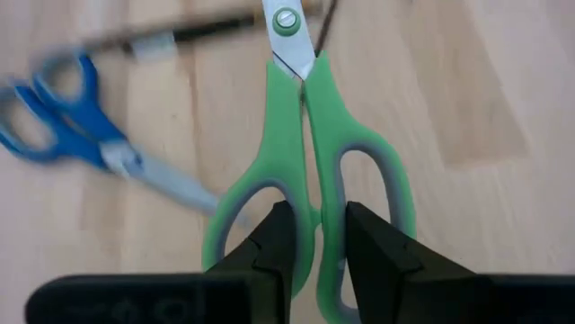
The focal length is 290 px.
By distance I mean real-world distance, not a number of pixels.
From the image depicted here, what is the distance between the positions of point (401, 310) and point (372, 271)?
1.5 cm

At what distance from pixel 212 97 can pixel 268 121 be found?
0.10 metres

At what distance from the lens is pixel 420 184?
0.533ft

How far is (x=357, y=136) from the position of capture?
0.11 metres

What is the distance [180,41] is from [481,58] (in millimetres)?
205

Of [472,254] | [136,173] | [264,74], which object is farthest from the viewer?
[264,74]

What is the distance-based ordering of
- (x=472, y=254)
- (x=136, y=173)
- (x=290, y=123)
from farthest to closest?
1. (x=136, y=173)
2. (x=472, y=254)
3. (x=290, y=123)

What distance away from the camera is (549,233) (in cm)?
14.8

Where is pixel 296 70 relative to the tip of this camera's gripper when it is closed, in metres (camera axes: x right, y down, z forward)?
(-0.007, -0.053, 0.001)

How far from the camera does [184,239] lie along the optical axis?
0.531 feet

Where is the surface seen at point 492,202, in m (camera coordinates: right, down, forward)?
(0.111, 0.021, 0.156)

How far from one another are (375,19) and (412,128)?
0.09 m

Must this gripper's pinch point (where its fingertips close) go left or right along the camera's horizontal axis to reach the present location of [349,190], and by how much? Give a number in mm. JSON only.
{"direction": "right", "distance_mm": 24}

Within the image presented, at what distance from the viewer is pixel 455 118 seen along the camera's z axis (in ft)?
0.57

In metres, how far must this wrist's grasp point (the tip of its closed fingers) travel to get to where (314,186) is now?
0.06

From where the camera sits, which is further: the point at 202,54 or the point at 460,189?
the point at 202,54

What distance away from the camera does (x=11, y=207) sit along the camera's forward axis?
0.18 metres

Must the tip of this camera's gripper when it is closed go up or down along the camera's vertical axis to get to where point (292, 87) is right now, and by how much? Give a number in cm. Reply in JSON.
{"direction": "up", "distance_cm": 4.6}

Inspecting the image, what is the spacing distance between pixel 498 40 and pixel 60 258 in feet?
0.99

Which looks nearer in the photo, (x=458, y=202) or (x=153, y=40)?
(x=458, y=202)

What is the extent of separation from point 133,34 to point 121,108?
6.2 centimetres

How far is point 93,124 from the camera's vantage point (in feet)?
0.59

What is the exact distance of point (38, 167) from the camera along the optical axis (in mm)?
183

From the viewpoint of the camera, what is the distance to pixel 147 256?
0.16 meters

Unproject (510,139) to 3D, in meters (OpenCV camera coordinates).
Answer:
(0.129, -0.014, 0.167)

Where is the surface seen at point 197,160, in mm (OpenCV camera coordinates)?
(-55, -1, 177)

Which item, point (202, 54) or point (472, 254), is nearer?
point (472, 254)
